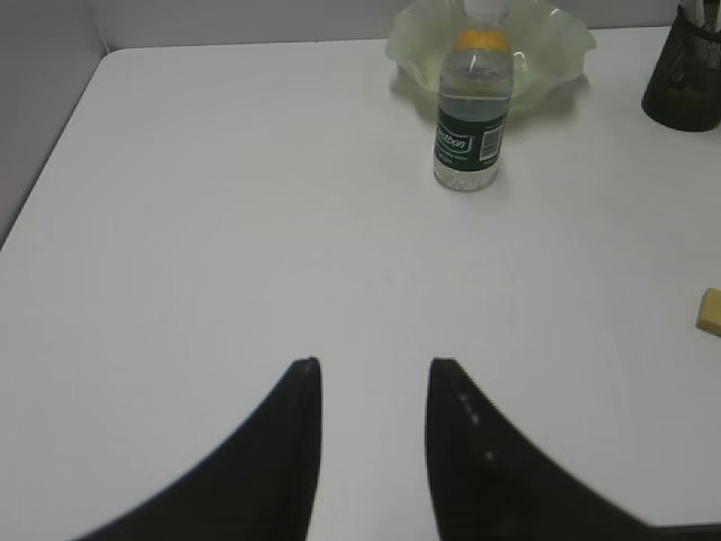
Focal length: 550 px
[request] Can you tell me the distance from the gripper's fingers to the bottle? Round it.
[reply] 14 inches
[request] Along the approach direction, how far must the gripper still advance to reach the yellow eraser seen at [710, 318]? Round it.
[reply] 10 inches
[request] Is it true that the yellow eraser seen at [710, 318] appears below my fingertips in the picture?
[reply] No
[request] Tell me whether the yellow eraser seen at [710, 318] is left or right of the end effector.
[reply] Right
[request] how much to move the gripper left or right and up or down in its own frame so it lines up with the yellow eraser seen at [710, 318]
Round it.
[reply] 10 inches right, 4 inches down
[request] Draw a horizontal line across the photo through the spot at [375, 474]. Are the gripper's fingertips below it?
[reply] No
